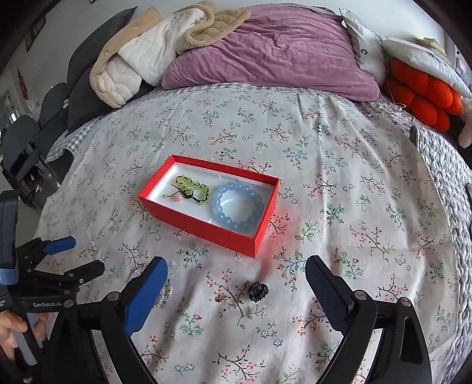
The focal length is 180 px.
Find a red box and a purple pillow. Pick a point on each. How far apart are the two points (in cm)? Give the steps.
Red box: at (244, 244), depth ≈ 20.0 cm
Purple pillow: at (269, 59), depth ≈ 44.5 cm
Offset across the image ≈ 54.1 cm
Depth offset = 44.5 − 20.0 = 24.5 cm
Distance = √(offset across the image² + depth offset²) = √(54.1² + 24.5²) = 59.4 cm
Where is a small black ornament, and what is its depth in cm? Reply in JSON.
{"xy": [258, 291], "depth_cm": 18.5}
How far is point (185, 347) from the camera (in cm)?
15.9
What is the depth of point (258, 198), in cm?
22.7
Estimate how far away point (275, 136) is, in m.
0.344
